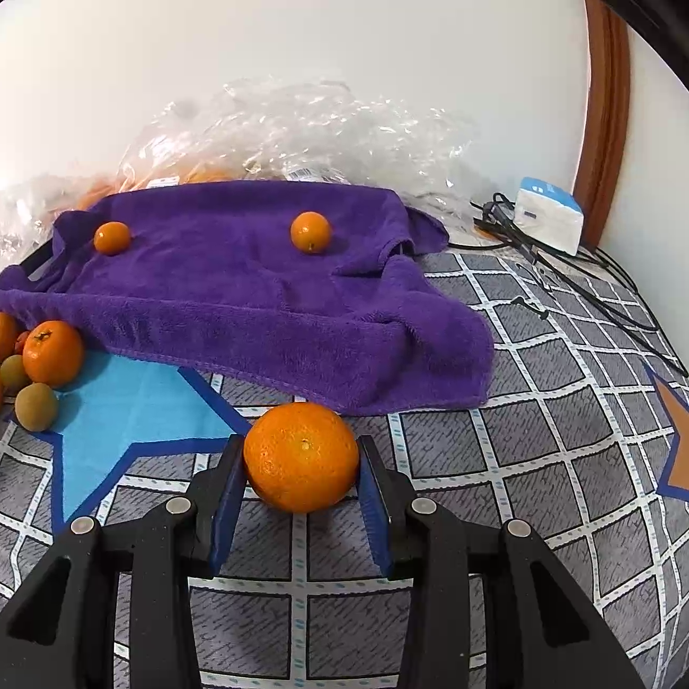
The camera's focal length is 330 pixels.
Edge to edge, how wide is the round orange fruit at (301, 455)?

~3.6 centimeters

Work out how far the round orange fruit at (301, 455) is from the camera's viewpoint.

~9.6 centimeters

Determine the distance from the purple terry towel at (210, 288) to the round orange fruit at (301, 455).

~15.1 centimeters

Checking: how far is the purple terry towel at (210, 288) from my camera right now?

~21.1 centimeters

